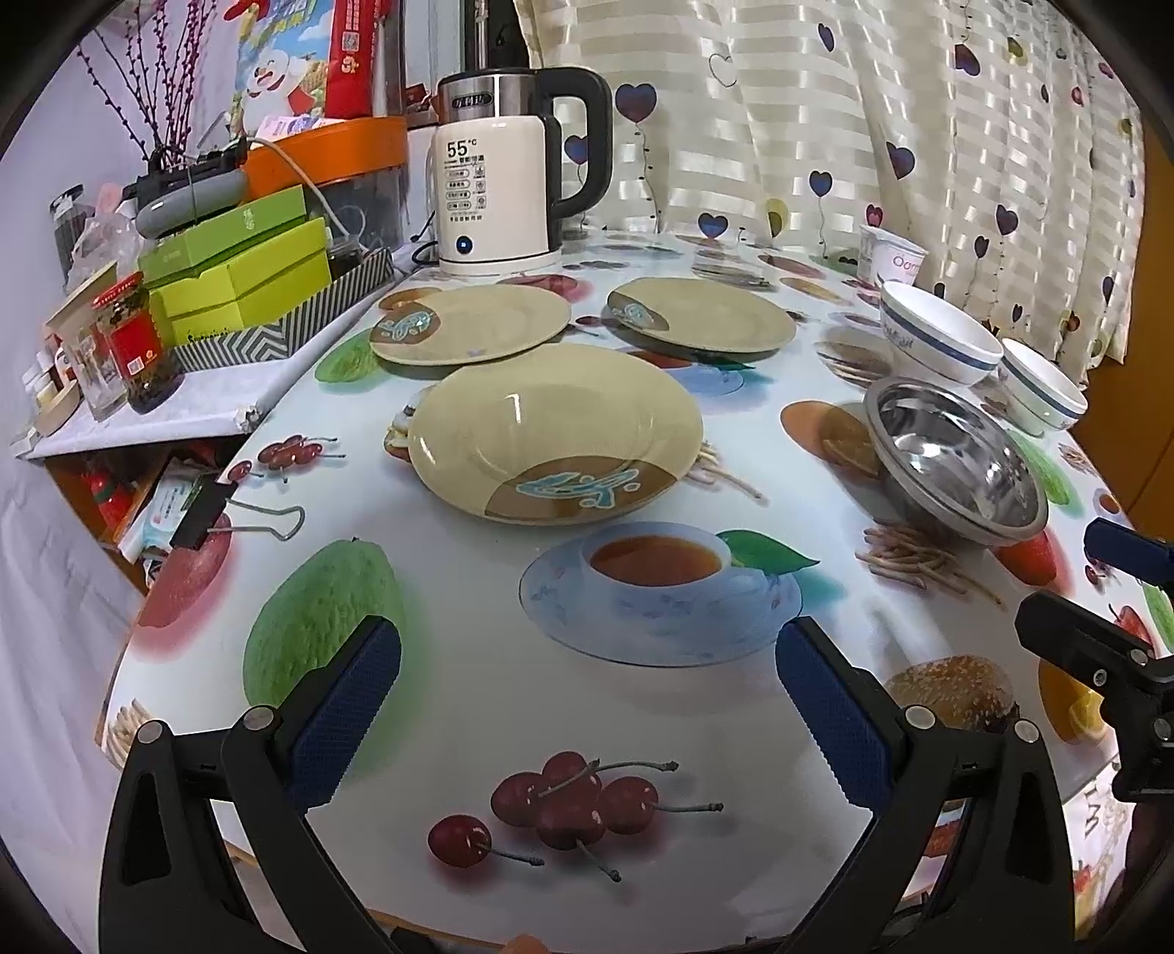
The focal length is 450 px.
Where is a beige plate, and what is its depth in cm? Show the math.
Pixel: (556, 432)
Opposite edges: (409, 434), (702, 434)
Apparent size = 702 - 409 = 293 px
Physical size ≈ 14.8 cm
Distance from the camera = focal length * physical size / apparent size = 450 * 14.8 / 293 = 22.7 cm
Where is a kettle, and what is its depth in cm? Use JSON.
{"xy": [499, 203], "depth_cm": 38.7}
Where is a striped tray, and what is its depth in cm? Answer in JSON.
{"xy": [266, 343], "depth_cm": 31.2}
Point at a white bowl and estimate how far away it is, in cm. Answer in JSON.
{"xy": [935, 336], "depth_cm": 21.9}
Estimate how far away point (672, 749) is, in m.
0.124
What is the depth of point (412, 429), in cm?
21.9
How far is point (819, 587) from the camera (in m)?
0.167
